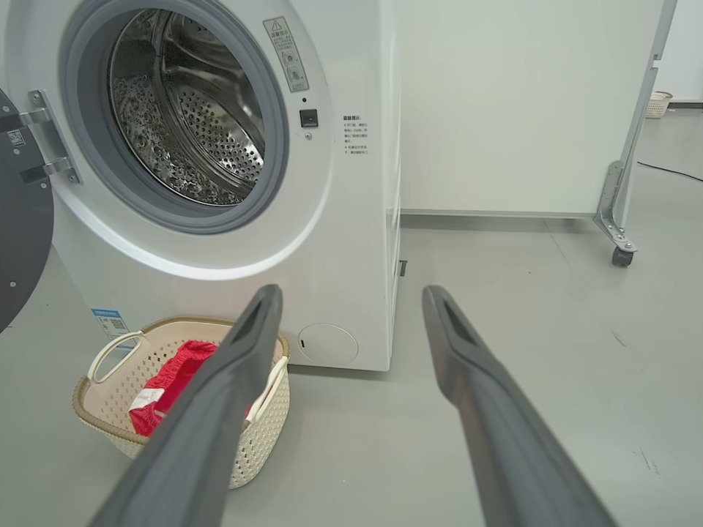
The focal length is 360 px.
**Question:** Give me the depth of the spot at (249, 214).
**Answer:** approx. 51.2 cm

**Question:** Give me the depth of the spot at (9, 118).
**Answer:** approx. 42.9 cm

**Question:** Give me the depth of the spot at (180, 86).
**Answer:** approx. 77.5 cm

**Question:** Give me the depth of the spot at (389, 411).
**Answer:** approx. 59.8 cm

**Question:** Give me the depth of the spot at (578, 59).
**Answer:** approx. 82.0 cm

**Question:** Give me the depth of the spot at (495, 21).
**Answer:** approx. 80.4 cm

